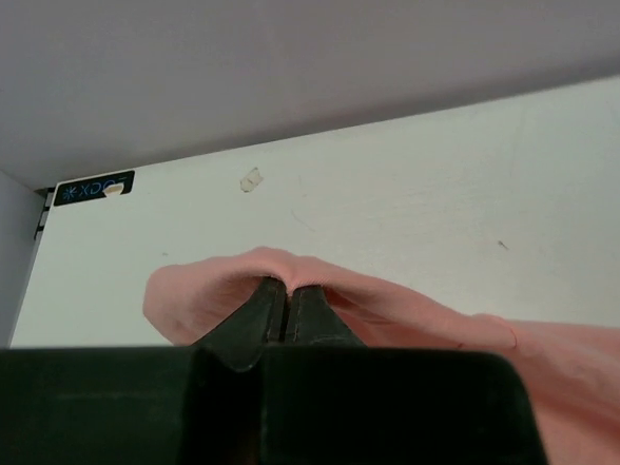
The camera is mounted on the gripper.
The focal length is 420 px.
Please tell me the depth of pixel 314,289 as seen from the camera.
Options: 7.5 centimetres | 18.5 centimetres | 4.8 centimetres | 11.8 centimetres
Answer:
11.8 centimetres
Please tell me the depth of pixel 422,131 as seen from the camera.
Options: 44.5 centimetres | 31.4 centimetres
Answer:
44.5 centimetres
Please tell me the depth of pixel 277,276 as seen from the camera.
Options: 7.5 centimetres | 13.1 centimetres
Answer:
13.1 centimetres
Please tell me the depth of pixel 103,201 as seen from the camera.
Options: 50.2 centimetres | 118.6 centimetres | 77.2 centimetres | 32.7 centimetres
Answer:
50.2 centimetres
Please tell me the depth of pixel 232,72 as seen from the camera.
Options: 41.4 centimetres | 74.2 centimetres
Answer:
41.4 centimetres
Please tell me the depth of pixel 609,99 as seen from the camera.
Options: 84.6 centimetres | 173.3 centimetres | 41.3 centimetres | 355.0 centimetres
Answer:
41.3 centimetres
